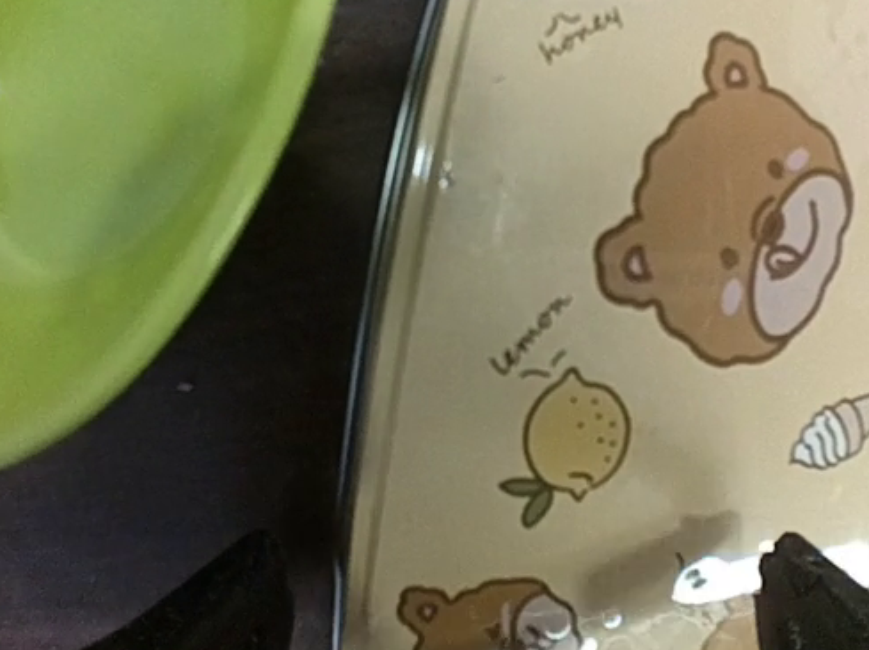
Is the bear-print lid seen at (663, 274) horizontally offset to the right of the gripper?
yes
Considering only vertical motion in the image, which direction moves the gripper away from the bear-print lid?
down
